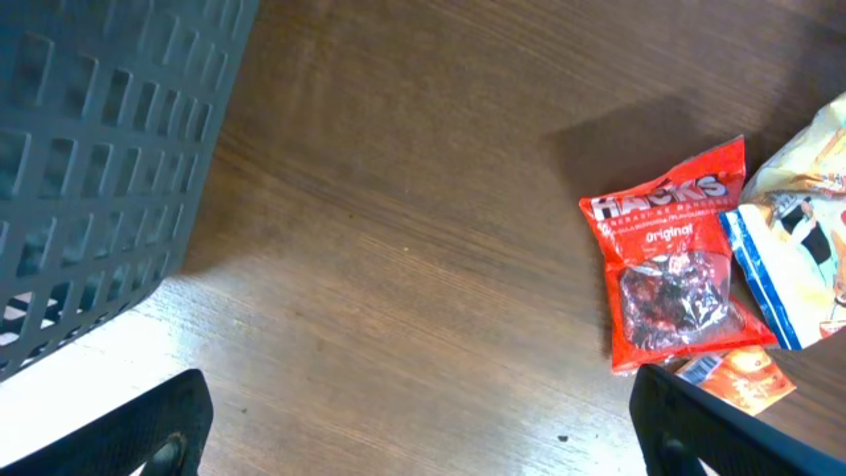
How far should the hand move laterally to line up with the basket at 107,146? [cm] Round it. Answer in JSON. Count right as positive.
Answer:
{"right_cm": -16}
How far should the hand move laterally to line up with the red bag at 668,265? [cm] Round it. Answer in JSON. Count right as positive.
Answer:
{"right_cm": 17}
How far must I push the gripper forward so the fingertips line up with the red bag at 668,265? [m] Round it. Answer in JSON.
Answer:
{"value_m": 0.19}
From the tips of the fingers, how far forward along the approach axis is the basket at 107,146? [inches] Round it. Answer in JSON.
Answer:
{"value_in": 6}
